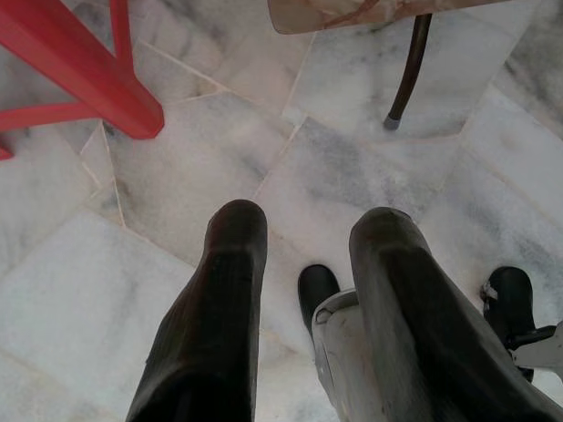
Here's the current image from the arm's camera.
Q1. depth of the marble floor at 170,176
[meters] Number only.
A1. 0.670

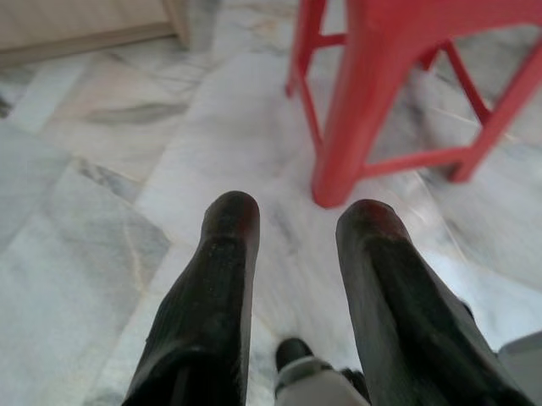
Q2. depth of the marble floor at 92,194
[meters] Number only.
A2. 0.766

